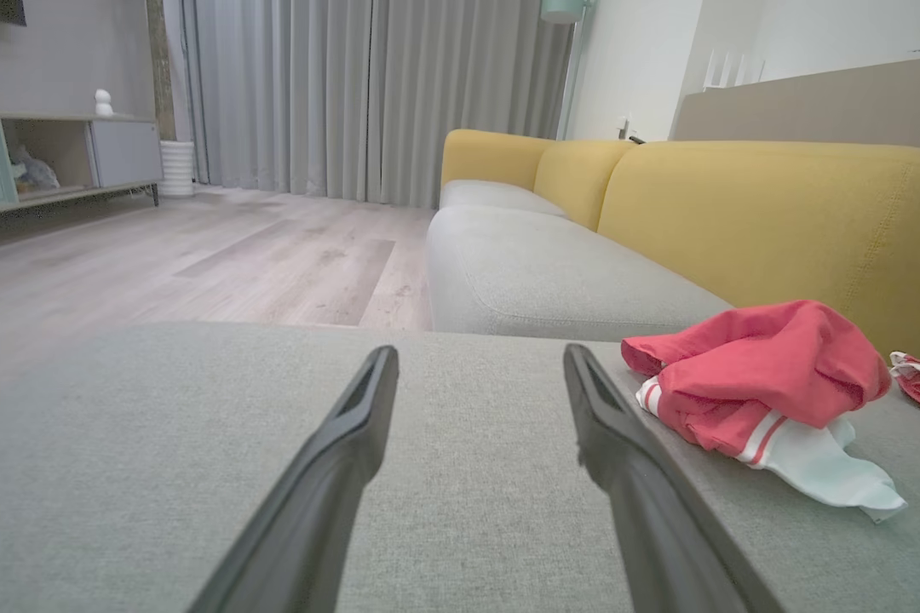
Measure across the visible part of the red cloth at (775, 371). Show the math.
True size ≈ 14.7 cm
Edges: (659, 403), (870, 345)
Size in the image = √((870 − 659)² + (403 − 345)²) = 219 px
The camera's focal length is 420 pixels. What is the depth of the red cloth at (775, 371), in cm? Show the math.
Depth = focal length × true size ÷ size in the image = 420 × 14.7 ÷ 219 = 28.2 cm
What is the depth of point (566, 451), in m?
0.278
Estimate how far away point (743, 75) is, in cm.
161.5
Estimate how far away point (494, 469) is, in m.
0.257
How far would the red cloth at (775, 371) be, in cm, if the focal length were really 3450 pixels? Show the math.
Depth = focal length × true size ÷ size in the image = 3450 × 14.7 ÷ 219 = 231.6 cm
